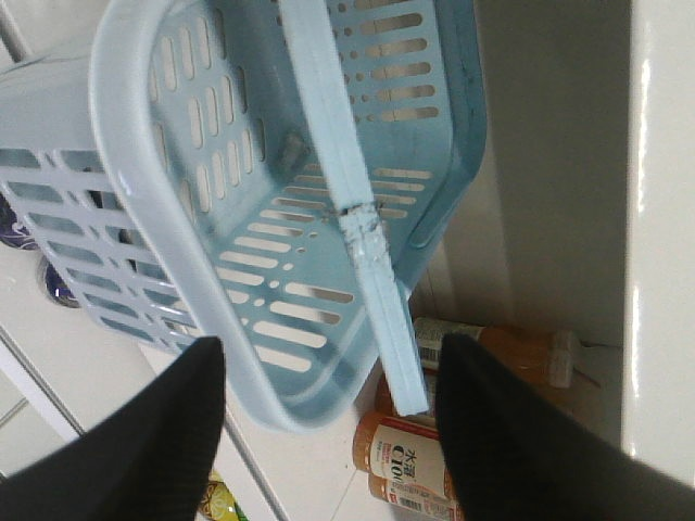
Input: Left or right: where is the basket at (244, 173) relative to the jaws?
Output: Left.
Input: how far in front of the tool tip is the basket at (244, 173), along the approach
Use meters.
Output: Around 0.293 m.
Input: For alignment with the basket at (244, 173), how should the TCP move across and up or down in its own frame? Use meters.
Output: 0.063 m left, 0.030 m down.
